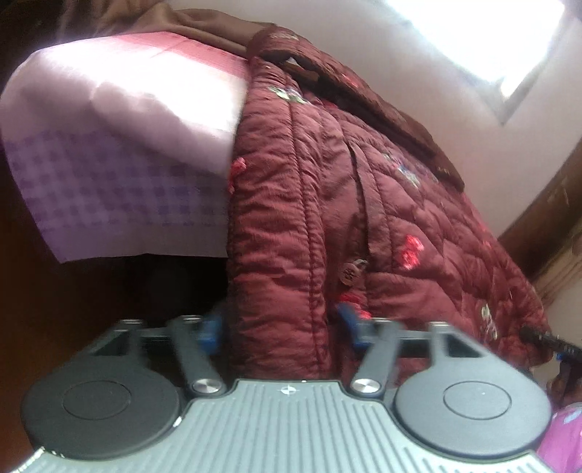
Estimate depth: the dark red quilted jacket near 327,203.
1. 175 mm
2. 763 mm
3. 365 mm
1
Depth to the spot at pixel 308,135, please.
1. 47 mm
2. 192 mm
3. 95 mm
2
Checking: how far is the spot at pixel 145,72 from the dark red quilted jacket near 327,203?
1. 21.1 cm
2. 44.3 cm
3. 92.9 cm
1
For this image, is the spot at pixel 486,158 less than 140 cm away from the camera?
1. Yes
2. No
1
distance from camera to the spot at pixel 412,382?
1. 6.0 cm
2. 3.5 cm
1
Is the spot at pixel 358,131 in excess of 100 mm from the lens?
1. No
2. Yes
2
